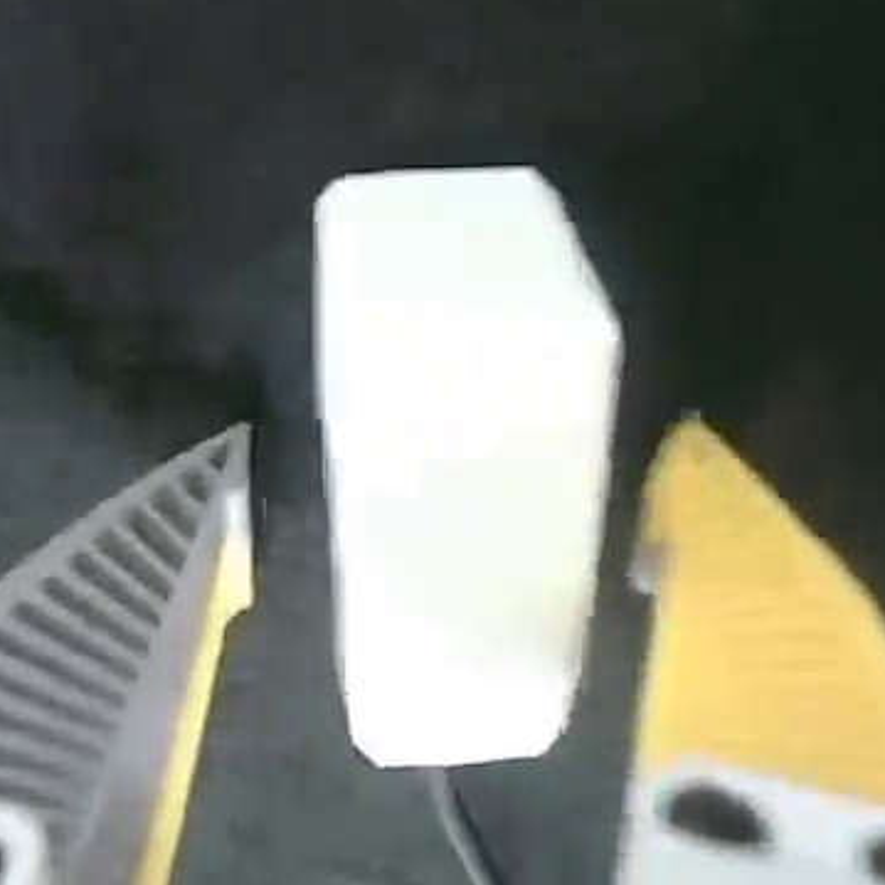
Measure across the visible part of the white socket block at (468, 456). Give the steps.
Real size: about 5.9 cm
Edges: (468, 168), (468, 762)
Size in the image = 762 - 168 = 594 px
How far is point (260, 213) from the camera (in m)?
0.112
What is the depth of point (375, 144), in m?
0.108
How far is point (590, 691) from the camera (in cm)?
13.8
